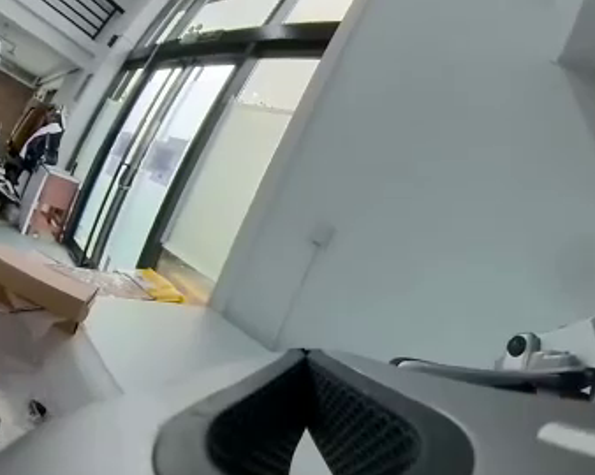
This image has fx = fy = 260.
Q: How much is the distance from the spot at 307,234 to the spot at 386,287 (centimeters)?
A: They're about 37.5 centimeters apart.
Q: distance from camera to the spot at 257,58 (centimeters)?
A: I'd estimate 194.2 centimeters.
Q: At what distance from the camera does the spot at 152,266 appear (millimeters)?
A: I'd estimate 1867 millimeters.
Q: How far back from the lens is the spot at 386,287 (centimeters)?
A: I'd say 92.0 centimeters.
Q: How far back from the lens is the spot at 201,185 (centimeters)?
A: 186.0 centimeters.
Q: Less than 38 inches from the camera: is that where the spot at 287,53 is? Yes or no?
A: No.
